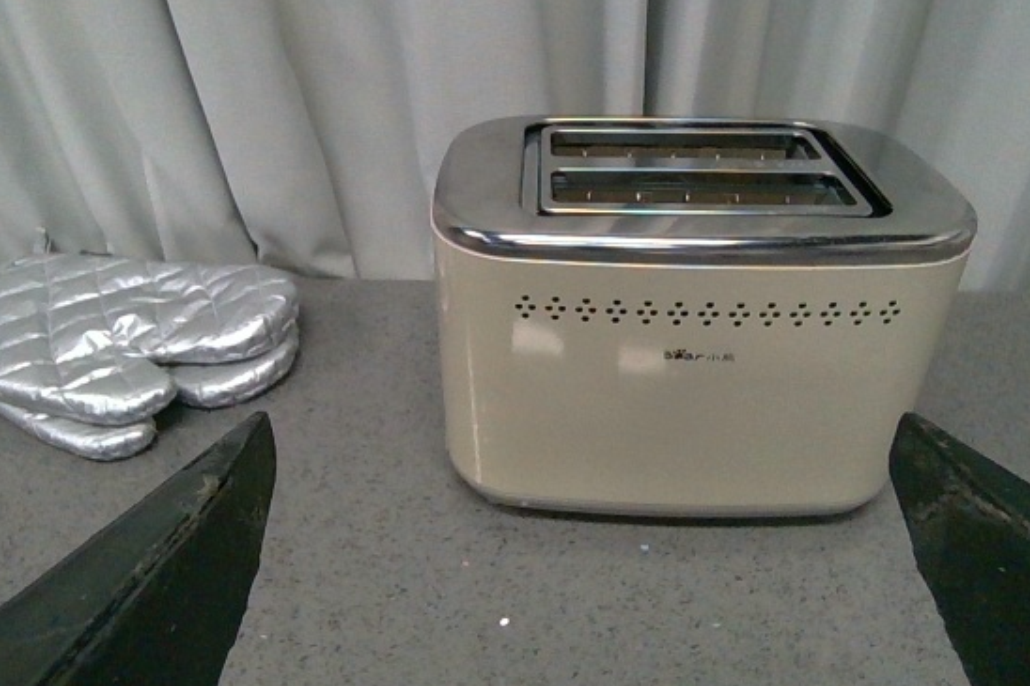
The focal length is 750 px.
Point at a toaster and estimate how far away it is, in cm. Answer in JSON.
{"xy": [703, 322], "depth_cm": 32.9}
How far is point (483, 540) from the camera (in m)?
0.40
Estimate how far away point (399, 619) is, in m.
0.36
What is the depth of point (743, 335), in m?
0.33
